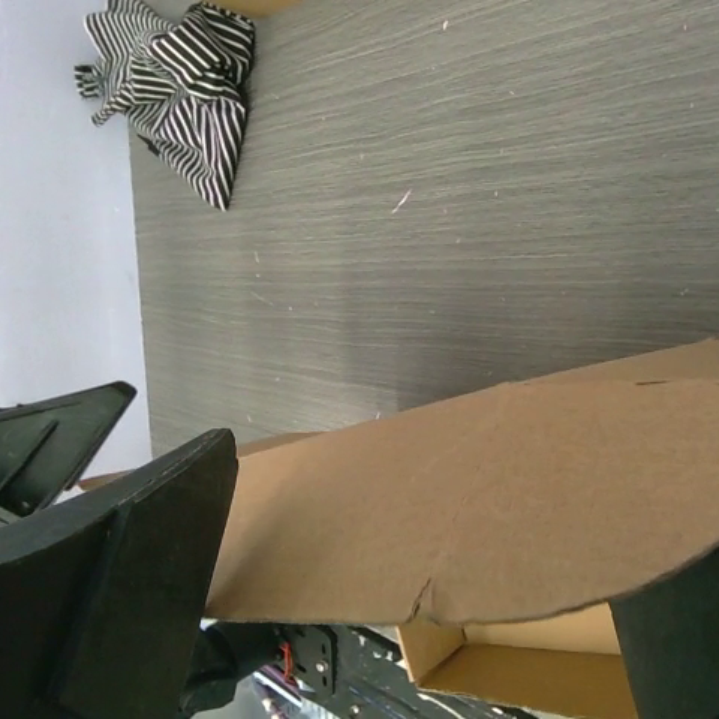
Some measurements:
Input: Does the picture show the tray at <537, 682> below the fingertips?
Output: Yes.
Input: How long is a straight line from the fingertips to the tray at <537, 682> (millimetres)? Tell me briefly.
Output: The tray at <537, 682> is located 317mm from the end effector's fingertips.
